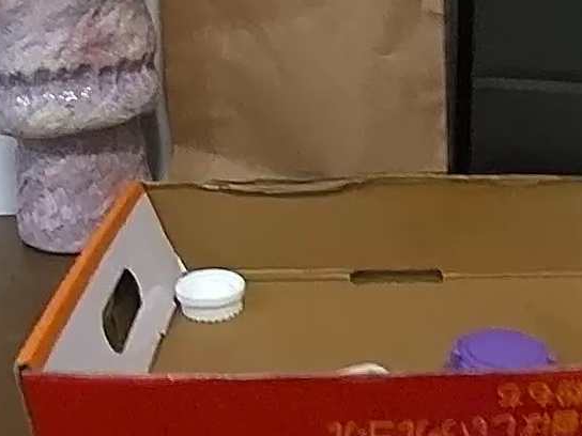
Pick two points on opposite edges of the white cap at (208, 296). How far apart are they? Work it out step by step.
Actual size ≈ 4.3 cm
Edge pixels: (173, 296), (245, 296)
Size in pixels = 245 - 173 = 72 px
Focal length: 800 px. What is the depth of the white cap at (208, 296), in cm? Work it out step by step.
Distance = focal length * actual size / size in pixels = 800 * 4.3 / 72 = 47.8 cm
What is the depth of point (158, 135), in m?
0.628
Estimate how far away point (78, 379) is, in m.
0.292
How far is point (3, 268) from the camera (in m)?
0.563
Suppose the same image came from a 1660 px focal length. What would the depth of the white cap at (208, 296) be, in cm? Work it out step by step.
Distance = focal length * actual size / size in pixels = 1660 * 4.3 / 72 = 99.1 cm
